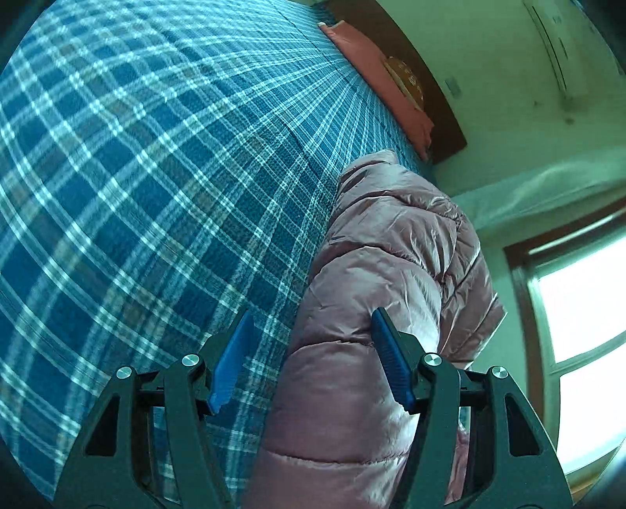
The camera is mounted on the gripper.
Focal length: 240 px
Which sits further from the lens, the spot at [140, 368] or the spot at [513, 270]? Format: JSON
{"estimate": "spot at [513, 270]"}
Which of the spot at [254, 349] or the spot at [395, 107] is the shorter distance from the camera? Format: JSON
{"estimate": "spot at [254, 349]"}
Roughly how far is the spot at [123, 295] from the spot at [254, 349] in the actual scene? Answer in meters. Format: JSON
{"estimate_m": 0.093}
